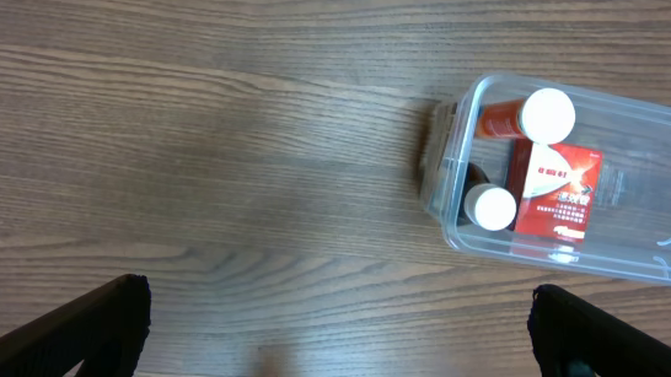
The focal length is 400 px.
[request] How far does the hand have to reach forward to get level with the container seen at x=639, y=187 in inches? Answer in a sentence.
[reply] The fingertips would draw level with the container seen at x=639, y=187 after a forward move of 11.2 inches.
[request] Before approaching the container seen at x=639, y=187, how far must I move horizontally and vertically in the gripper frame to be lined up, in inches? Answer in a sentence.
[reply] To line the gripper up with the container seen at x=639, y=187 in its own frame, it should move 12.3 inches right and 5.4 inches down.
